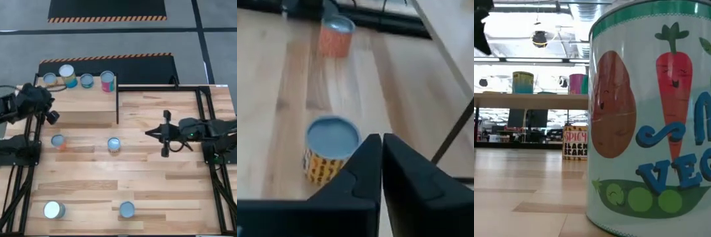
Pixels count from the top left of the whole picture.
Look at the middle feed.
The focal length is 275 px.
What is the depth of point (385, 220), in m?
0.311
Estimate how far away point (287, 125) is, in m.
0.381
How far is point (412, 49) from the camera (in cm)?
62.0
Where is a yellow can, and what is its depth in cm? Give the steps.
Pixel: (331, 147)
Opposite edges: (305, 171), (347, 120)
Span in pixels = sqrt((347 - 305)**2 + (171 - 120)**2) = 66 px
Physical span ~ 7.8 cm
Depth = focal length * physical span / span in pixels = 275 * 7.8 / 66 = 32.5 cm
